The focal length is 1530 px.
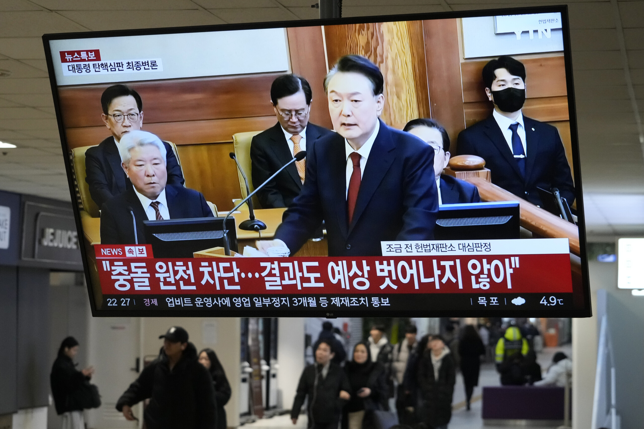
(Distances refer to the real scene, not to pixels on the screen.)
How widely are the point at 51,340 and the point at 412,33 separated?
18.5 m

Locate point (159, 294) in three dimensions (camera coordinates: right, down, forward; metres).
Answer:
(-0.66, 0.33, 6.17)

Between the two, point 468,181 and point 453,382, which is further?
point 453,382

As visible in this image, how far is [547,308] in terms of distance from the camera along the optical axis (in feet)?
18.1

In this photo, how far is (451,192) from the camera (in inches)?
219

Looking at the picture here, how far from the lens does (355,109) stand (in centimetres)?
561

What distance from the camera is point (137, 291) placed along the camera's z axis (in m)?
6.23

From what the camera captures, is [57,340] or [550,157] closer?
[550,157]

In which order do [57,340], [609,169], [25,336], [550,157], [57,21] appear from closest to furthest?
[550,157] → [57,21] → [609,169] → [25,336] → [57,340]

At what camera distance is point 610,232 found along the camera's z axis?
29.0m

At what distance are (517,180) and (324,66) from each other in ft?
2.67

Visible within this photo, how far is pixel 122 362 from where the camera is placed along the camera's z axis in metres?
23.1

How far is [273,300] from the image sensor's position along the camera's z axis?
5969 mm

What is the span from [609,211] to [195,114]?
57.7 ft

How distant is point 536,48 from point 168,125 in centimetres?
152

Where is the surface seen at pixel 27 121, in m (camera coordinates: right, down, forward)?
(-2.36, -0.75, 12.22)

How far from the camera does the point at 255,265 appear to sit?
5.95 m

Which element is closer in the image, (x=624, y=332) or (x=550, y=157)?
(x=550, y=157)

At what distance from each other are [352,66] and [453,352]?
827 inches

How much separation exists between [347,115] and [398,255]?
55 cm

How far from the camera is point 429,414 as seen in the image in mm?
17312

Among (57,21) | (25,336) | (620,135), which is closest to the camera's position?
(57,21)

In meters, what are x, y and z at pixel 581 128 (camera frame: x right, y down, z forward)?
(2.12, -0.70, 12.45)
